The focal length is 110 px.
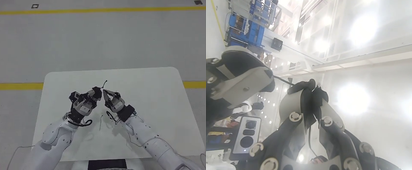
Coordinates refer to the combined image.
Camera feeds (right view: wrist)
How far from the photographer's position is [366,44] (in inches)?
229.08

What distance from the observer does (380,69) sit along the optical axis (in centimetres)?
502.2

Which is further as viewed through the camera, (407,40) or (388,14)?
(388,14)

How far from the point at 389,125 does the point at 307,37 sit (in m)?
8.720

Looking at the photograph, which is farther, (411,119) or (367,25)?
(367,25)

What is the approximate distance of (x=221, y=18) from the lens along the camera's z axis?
4.088 metres

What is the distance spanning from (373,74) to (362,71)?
27.21 inches

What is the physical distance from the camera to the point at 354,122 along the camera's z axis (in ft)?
17.916

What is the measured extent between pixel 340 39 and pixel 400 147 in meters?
6.712

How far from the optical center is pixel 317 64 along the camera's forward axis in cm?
892.3

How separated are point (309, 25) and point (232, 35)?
6.460 metres

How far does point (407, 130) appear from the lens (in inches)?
144.28

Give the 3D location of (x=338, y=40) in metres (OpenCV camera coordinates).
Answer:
(2.088, -3.052, 7.661)

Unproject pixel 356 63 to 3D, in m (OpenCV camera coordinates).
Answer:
(2.589, -1.129, 5.808)

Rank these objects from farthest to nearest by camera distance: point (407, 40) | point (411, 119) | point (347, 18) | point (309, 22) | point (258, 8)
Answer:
point (309, 22) → point (347, 18) → point (258, 8) → point (407, 40) → point (411, 119)

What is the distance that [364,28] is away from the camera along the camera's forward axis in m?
6.091

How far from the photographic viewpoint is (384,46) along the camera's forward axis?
16.365ft
